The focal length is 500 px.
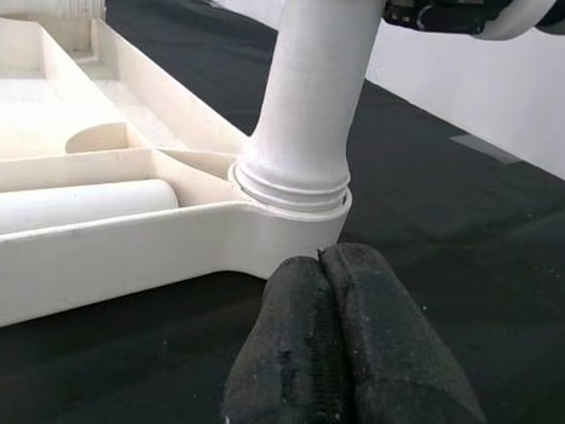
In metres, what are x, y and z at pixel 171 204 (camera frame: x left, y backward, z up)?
(0.047, -0.211, 0.003)

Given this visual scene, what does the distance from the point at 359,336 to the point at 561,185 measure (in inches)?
17.45

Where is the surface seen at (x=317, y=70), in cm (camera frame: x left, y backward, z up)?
(-1.3, -18.9, 5.3)

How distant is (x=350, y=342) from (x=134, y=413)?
0.420 feet

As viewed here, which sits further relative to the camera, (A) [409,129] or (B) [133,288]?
(A) [409,129]

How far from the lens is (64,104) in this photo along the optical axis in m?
0.338

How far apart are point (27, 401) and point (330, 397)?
0.142 metres

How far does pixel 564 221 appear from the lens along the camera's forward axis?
0.374m

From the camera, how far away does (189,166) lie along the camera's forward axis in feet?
0.738

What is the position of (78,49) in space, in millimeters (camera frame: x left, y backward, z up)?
(170, -418, 135)

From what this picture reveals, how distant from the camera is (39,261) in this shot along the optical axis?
164mm

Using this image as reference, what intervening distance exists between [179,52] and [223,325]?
428 millimetres

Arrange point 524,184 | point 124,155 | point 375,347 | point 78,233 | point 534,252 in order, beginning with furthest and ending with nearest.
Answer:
1. point 524,184
2. point 534,252
3. point 124,155
4. point 78,233
5. point 375,347

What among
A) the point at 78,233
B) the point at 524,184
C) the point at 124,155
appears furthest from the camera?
the point at 524,184

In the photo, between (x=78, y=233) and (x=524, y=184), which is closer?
(x=78, y=233)

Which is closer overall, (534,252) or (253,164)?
(253,164)

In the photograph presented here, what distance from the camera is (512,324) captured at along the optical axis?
24.9 centimetres

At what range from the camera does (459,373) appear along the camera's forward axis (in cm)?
6.1

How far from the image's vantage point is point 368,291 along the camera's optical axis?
0.068 metres

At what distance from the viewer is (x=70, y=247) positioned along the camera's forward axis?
6.61 inches

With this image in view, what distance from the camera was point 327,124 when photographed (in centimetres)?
20.4

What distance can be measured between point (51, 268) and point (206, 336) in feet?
0.216

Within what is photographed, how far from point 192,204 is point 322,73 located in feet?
0.267
